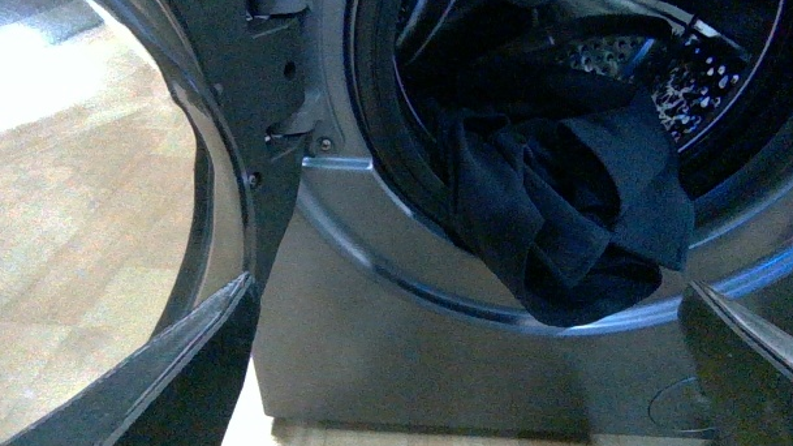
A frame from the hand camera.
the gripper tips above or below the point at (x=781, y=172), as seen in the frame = below
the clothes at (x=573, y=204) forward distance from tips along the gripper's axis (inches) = 10.9
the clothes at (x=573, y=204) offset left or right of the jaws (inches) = 4.5 to the right
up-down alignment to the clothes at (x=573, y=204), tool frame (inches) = 5.7 down
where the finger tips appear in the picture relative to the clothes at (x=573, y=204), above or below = below
